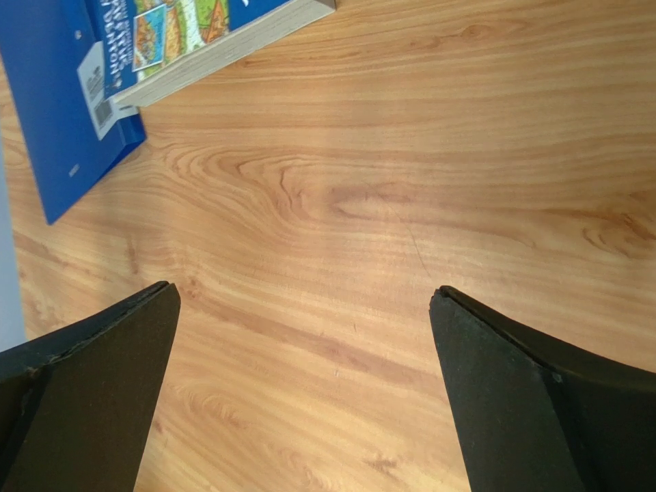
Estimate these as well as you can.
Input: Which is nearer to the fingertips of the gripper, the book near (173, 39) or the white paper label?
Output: the book
